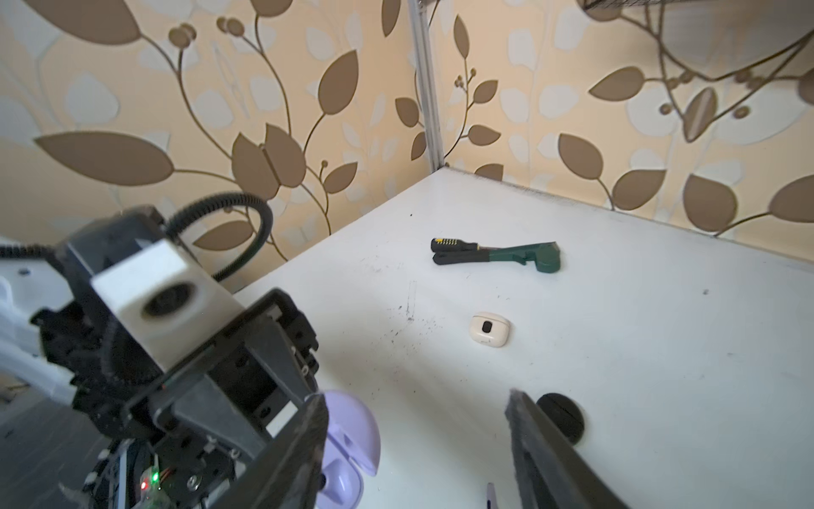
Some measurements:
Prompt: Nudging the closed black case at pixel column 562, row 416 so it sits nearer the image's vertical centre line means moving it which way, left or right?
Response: Left

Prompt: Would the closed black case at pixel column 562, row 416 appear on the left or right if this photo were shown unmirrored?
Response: Right

